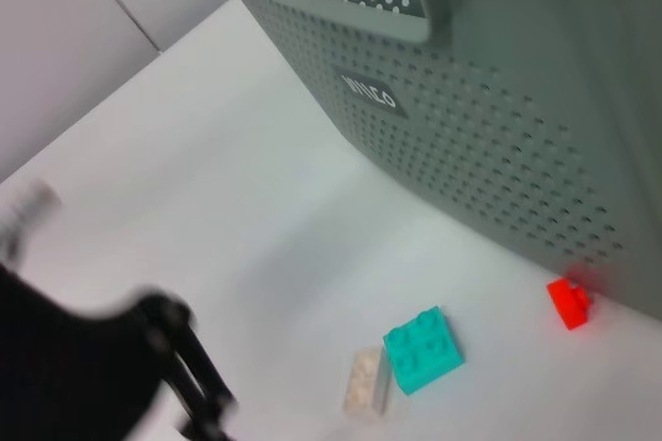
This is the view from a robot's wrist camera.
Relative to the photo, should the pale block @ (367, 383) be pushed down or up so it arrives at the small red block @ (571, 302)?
Up
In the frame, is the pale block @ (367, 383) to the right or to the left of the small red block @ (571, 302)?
Left
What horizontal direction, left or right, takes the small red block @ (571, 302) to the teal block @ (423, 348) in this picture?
Left
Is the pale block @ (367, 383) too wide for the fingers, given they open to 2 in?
No
